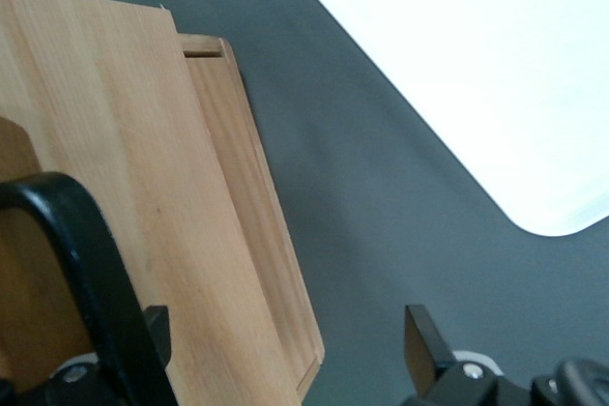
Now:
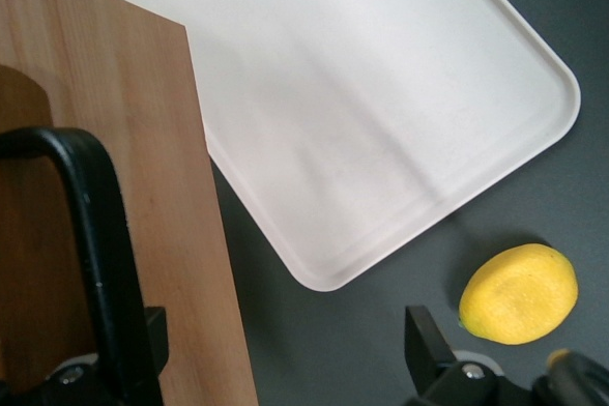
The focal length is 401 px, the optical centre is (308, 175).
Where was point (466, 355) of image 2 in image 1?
on the gripper
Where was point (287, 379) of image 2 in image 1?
[486, 334]
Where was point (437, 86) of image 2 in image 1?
out of view
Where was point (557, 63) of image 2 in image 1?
out of view
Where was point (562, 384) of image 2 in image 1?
on the gripper
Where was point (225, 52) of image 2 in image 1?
out of view
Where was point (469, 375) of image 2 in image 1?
on the gripper
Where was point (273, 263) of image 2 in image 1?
[474, 208]
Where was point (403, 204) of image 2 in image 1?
out of view
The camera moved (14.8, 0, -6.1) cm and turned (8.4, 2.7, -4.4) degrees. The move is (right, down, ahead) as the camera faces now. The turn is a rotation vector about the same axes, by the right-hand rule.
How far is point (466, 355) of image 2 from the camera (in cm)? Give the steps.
Match in image 1: it moves with the camera, so can't triangulate
Depth ≈ 11.3 cm
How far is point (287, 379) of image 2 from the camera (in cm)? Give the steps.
Match in image 1: (486, 334)
Lens distortion: small
Without the rotation = (486, 334) rotated by (-8.4, -2.7, 4.4) degrees = (461, 416)
Disparity in x = 461 - 287 = 174 px
Pixels from centre = 461 - 308 = 153 px
Depth = (focal length × move right - pixels from centre × move ahead) / disparity = (401 × 14.8 - 153 × (-6.1)) / 174 = (5934.8 - (-933.3)) / 174 = 6868.1 / 174 = 39.5 cm
